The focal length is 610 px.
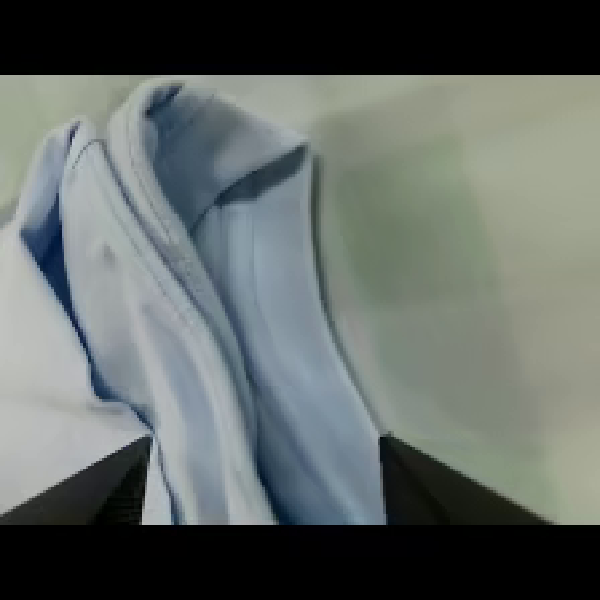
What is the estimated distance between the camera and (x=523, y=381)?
0.158 meters

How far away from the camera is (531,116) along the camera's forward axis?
14.4 cm

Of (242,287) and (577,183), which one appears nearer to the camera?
(577,183)

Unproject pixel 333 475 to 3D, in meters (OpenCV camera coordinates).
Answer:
(0.023, 0.044, 0.192)

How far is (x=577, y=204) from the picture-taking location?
0.468 ft

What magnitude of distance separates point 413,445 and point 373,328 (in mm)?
37

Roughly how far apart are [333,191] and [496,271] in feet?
0.174

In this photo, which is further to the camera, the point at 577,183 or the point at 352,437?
the point at 352,437

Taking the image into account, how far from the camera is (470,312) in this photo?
0.163m

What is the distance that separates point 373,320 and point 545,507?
0.224ft

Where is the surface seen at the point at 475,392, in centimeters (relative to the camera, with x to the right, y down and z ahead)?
(5.9, 1.6, 16.7)

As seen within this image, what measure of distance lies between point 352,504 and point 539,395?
67 millimetres

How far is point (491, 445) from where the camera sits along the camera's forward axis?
16.7 centimetres

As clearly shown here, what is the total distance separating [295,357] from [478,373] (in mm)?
55

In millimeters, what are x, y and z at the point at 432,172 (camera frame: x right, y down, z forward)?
(45, -42, 161)

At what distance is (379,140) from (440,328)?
0.054m

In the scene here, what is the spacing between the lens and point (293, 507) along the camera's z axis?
0.641 ft

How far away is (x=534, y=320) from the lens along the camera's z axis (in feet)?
0.502

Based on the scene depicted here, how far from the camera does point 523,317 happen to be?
0.155 meters

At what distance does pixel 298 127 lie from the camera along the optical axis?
0.184m
